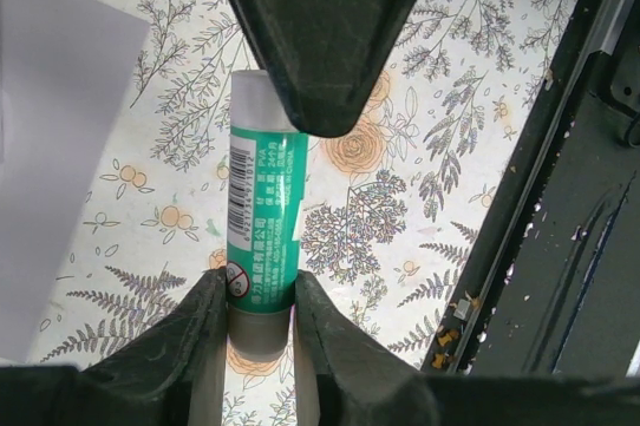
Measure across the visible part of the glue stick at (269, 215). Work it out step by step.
Physical span: about 1.7 cm
Edge pixels: (227, 215), (297, 216)
Apparent span = sqrt((297 - 227)^2 + (216 - 215)^2) = 70 px
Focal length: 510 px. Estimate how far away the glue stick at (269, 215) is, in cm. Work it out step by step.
Distance = focal length * physical span / apparent span = 510 * 1.7 / 70 = 12.4 cm
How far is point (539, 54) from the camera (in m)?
0.357
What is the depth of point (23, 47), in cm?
30.0
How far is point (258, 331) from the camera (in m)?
0.134
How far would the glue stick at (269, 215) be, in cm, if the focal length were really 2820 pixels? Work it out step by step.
Distance = focal length * physical span / apparent span = 2820 * 1.7 / 70 = 68.5 cm
